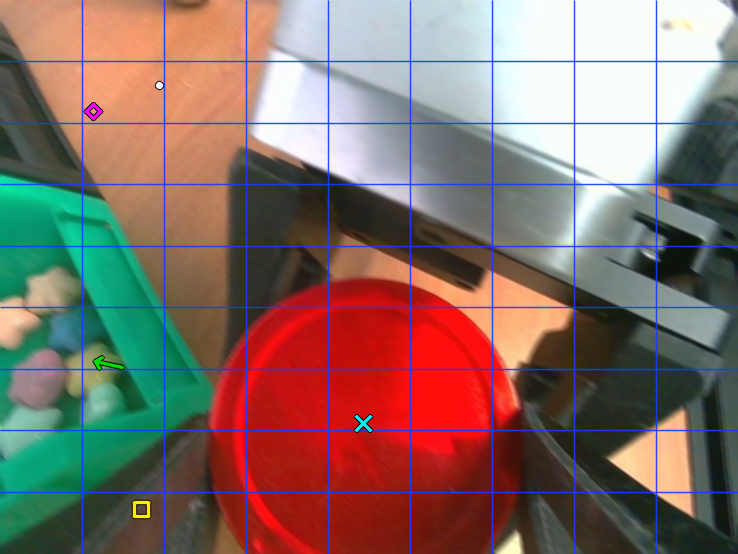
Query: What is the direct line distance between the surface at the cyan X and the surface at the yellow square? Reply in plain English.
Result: 0.039 m
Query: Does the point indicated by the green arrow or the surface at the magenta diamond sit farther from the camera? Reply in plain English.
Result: That would be the surface at the magenta diamond.
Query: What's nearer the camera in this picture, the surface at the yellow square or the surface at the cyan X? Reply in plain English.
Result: Looks like the surface at the yellow square.
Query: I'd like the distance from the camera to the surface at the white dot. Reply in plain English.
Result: 0.290 m from the camera.
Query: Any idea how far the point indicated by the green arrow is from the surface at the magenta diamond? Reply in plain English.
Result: About 0.174 m, straight-line.
